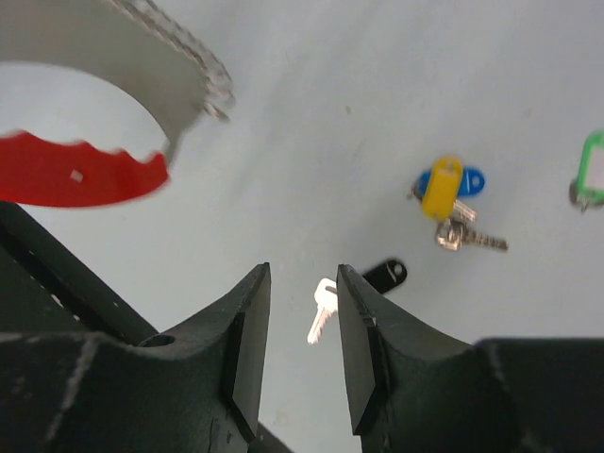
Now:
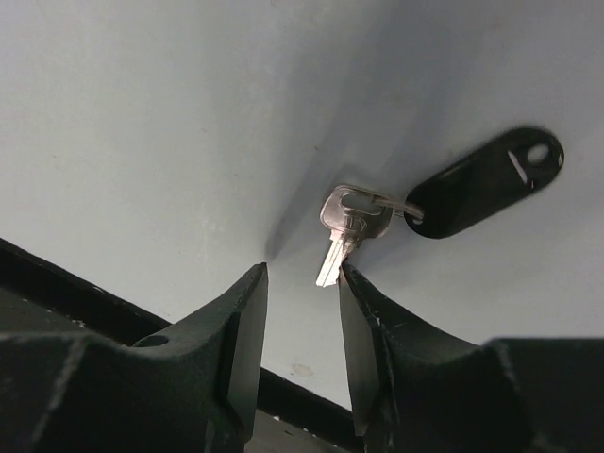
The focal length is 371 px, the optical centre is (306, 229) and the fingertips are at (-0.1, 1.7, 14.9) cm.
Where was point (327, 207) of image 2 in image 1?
[318, 290]
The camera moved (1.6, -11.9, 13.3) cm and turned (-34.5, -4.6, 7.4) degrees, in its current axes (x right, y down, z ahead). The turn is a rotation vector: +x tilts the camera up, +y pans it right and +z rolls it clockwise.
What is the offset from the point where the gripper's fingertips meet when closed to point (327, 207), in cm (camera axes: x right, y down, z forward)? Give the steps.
Same point in image 1: (318, 290)
Lens distortion: small
Without the rotation = (318, 290) rotated by (34.5, 4.6, -7.4) degrees = (344, 50)
Disparity in y = 50 − 207 = -157 px
Pixels from centre = 50 − 229 = -179 px
Depth = (focal length × move down − pixels from centre × move ahead) ÷ disparity = (371 × (-11.9) − (-179) × 13.3) ÷ (-157) = (-4414.9 − (-2380.7)) ÷ (-157) = -2034.2 ÷ (-157) = 13.0 cm
Right of the camera = (x − centre x) × depth ÷ focal length = (327 − 306) × 13.0 ÷ 371 = 0.7 cm
Down from the camera = (y − centre y) × depth ÷ focal length = (207 − 229) × 13.0 ÷ 371 = -0.8 cm
Offset = (right, down, depth) − fingertips = (0.7, -0.8, 13.0) − (-0.1, 1.7, 14.9) = (0.8, -2.5, -1.9) cm
Is that point where the fingertips would close? no
